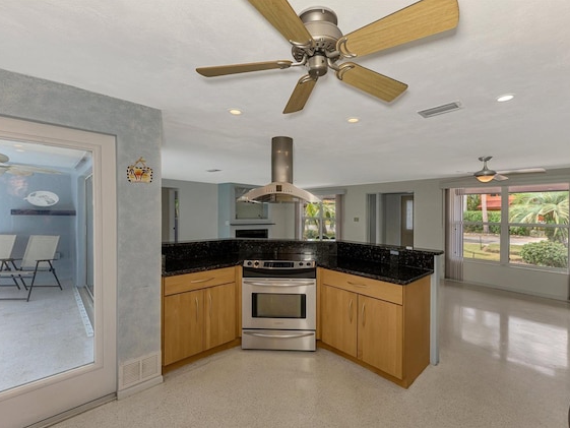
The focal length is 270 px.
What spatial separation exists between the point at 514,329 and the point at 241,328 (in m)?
3.46

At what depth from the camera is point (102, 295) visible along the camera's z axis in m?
2.19

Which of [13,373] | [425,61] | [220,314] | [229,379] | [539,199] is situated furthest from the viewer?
[539,199]

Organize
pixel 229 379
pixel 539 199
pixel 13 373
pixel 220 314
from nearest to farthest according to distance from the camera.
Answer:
pixel 13 373 < pixel 229 379 < pixel 220 314 < pixel 539 199

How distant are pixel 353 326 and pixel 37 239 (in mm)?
2737

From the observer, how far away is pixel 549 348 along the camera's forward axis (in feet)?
9.54

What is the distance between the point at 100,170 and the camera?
217 cm

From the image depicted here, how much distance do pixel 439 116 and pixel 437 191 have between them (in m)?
4.44

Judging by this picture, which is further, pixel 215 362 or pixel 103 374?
pixel 215 362

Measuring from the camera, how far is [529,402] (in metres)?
2.09

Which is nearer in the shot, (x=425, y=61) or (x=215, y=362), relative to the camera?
(x=425, y=61)

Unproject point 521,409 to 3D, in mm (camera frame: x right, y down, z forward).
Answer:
(1819, 1495, 2018)

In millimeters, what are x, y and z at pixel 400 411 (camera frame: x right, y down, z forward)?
(880, 1488, 2029)

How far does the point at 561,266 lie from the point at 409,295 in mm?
4496

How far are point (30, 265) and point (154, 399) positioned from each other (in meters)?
1.38

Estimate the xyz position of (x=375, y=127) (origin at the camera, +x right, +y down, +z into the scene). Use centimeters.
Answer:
(90, -85, 265)

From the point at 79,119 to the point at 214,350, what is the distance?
7.95 feet

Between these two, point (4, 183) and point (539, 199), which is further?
point (539, 199)

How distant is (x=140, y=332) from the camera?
2.33 metres

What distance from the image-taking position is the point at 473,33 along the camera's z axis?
4.09ft

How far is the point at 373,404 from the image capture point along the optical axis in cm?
211

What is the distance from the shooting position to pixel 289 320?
293 centimetres

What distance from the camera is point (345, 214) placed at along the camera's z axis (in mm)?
8143
